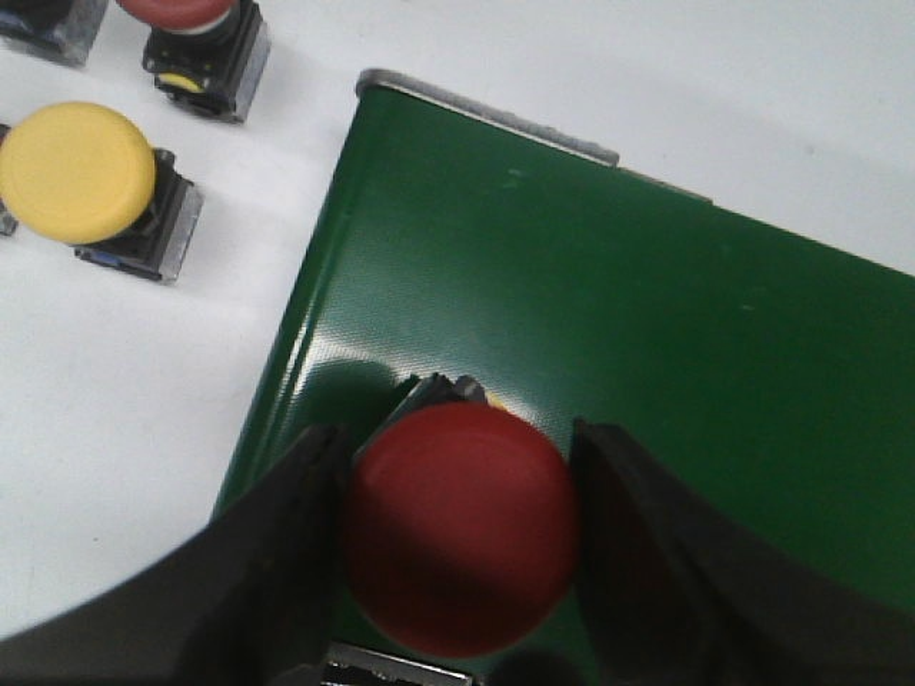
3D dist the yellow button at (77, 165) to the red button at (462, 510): 14.3 centimetres
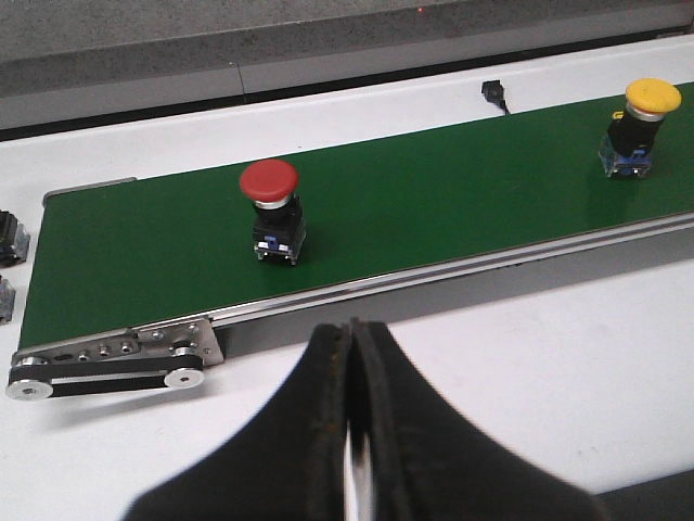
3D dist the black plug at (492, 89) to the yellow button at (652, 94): 24.0 centimetres
